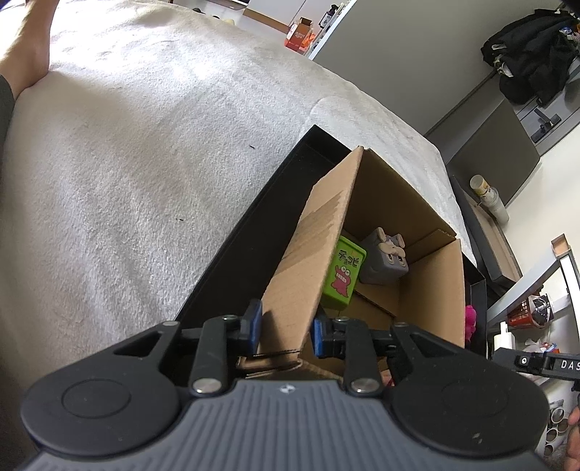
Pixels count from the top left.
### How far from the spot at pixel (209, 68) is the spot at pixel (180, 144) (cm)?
Looks like 20.5cm.

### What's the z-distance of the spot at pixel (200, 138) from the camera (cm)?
Its depth is about 27.3cm.

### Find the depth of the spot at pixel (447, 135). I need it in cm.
Around 85.9cm.

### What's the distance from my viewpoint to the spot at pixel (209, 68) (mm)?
Maybe 356mm.

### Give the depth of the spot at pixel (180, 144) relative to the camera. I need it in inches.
I'd say 10.0in.

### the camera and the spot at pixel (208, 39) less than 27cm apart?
no

